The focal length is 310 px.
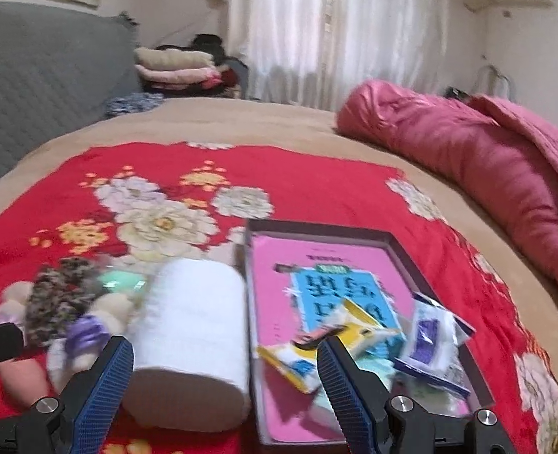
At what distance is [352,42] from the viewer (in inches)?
99.73

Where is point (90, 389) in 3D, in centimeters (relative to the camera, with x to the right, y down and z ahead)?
(-5.3, 4.7, 6.9)

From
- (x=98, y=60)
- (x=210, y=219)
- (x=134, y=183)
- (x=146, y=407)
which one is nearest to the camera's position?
(x=146, y=407)

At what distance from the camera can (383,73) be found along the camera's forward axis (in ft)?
8.873

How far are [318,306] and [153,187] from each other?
403mm

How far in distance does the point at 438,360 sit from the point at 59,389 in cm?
32.0

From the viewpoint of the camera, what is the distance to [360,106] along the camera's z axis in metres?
1.136

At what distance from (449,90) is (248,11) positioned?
2.180 metres

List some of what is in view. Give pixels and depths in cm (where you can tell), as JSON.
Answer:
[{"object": "dark tray", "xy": [319, 235], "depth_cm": 44.8}, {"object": "yellow packet", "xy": [357, 332], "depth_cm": 25.2}, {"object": "rolled pink quilt", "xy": [512, 184]}, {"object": "paper roll", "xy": [193, 336], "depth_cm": 19.0}, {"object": "purple packet", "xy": [430, 346], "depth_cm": 24.4}]

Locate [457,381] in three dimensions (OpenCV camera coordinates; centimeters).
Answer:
(15.5, 12.0, 20.8)

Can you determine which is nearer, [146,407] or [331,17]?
[146,407]

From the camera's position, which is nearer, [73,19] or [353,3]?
[73,19]

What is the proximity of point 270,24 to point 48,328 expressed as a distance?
2913 mm

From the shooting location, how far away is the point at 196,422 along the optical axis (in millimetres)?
190

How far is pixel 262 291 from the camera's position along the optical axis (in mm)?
345

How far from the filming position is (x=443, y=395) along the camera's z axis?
0.219 m

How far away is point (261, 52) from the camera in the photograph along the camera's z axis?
99.97 inches

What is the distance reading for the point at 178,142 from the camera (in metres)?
0.844
